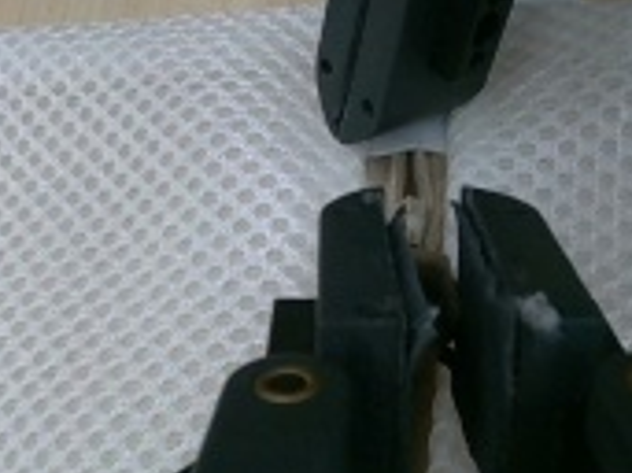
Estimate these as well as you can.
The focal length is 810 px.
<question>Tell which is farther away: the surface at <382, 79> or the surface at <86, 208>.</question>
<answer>That would be the surface at <86, 208>.</answer>
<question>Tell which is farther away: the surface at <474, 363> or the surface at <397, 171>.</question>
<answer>That would be the surface at <397, 171>.</answer>
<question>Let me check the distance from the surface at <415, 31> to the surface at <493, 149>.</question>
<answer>approx 2.5 cm</answer>
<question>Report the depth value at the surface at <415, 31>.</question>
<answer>11.2 cm, roughly.</answer>
